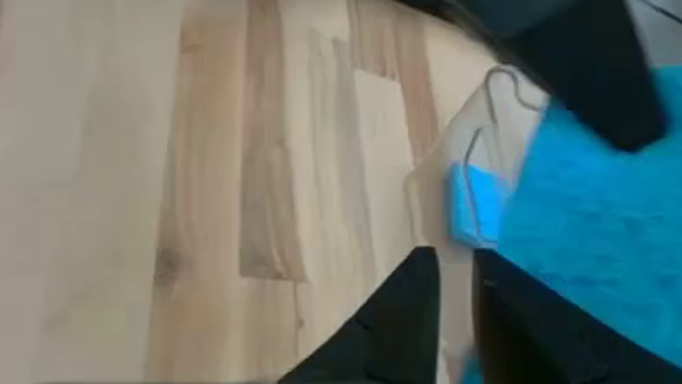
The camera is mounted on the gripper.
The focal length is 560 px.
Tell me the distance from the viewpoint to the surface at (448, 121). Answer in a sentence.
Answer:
In this image, the depth of the surface at (448, 121) is roughly 46.2 centimetres.
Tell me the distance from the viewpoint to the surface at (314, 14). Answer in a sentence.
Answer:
In this image, the depth of the surface at (314, 14) is roughly 44.8 centimetres.
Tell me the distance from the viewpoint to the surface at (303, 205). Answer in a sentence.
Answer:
In this image, the depth of the surface at (303, 205) is roughly 34.9 centimetres.
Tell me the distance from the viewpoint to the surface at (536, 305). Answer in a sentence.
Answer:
In this image, the depth of the surface at (536, 305) is roughly 7.7 centimetres.
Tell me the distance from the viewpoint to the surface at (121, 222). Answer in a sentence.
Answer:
In this image, the depth of the surface at (121, 222) is roughly 29.2 centimetres.
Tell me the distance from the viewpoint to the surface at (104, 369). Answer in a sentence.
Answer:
In this image, the depth of the surface at (104, 369) is roughly 25.7 centimetres.
